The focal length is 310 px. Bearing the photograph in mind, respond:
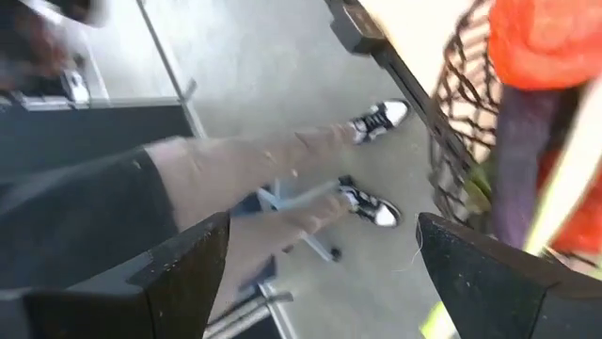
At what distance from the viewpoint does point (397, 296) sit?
131.5 cm

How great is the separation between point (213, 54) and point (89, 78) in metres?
3.035

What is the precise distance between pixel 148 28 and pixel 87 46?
6.526 feet

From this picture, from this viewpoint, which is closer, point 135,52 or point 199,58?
point 199,58

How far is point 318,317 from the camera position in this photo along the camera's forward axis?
169.6 centimetres

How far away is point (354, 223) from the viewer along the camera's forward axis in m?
1.414

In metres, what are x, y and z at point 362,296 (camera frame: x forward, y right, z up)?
(1.453, 0.310, -0.592)

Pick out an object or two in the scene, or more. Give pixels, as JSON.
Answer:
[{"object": "dark wire basket", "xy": [462, 85]}]

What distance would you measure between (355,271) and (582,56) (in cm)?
141.6

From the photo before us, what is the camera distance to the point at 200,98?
2201mm

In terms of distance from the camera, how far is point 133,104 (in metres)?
2.168

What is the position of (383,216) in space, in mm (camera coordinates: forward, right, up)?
(1235, 346, -178)

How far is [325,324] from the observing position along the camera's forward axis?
1661 mm

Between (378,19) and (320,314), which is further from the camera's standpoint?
(320,314)

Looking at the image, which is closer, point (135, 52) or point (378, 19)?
point (378, 19)

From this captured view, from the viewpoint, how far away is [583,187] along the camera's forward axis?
0.174 m

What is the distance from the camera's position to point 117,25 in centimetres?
309.5
